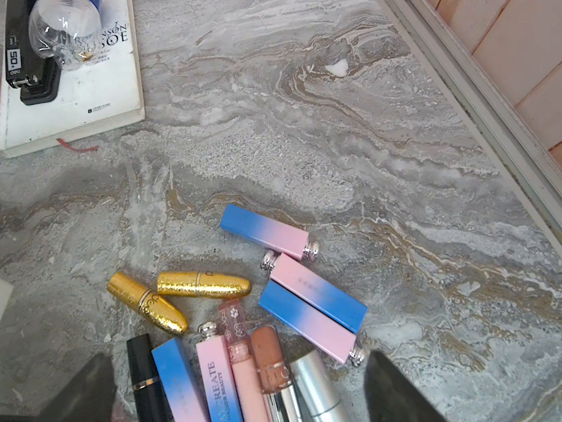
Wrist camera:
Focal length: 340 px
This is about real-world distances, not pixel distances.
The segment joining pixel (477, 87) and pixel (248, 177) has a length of 10 inches.
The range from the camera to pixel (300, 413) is 10 inches.
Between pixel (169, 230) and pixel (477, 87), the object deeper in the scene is pixel (477, 87).
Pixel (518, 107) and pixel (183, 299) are 14 inches apart.
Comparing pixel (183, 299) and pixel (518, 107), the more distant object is pixel (518, 107).
